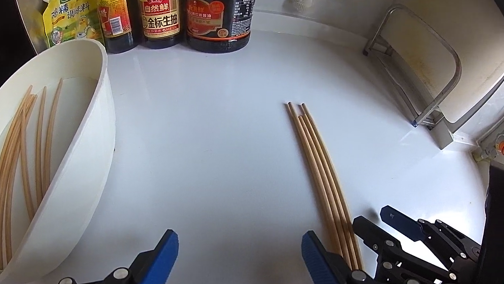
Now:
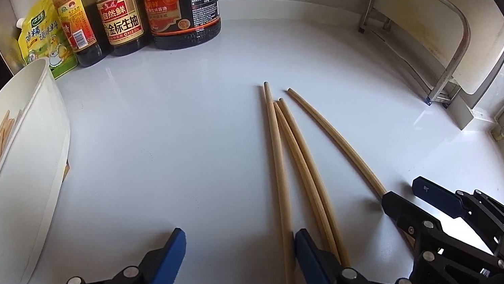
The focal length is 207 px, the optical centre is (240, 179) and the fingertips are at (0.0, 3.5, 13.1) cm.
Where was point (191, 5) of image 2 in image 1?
[233, 17]
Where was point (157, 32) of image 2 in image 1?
[195, 34]
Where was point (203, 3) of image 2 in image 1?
[242, 17]
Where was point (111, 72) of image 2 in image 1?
[139, 63]
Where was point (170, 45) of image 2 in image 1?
[204, 48]
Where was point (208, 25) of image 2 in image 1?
[241, 37]
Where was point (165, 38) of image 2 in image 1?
[202, 42]
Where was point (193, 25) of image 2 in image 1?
[230, 35]
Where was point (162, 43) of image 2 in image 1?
[198, 45]
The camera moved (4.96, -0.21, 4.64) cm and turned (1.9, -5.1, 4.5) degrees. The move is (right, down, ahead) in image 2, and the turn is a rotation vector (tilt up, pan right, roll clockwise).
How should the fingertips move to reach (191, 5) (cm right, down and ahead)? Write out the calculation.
Match in image 1: (233, 17)
Lens distortion: too large to triangulate
Estimated depth ≈ 17.0 cm
Right of the camera ≈ -5.6 cm
Down from the camera ≈ -20.0 cm
Offset = (right, down, depth) - fingertips = (-5.6, -20.0, 17.0) - (0.0, 3.5, 13.1) = (-5.6, -23.5, 3.9) cm
Between the fingers? no
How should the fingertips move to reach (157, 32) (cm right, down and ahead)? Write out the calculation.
Match in image 1: (195, 34)
Lens distortion: too large to triangulate
Estimated depth ≈ 20.0 cm
Right of the camera ≈ -10.6 cm
Down from the camera ≈ -18.8 cm
Offset = (right, down, depth) - fingertips = (-10.6, -18.8, 20.0) - (0.0, 3.5, 13.1) = (-10.6, -22.3, 6.9) cm
Between the fingers? no
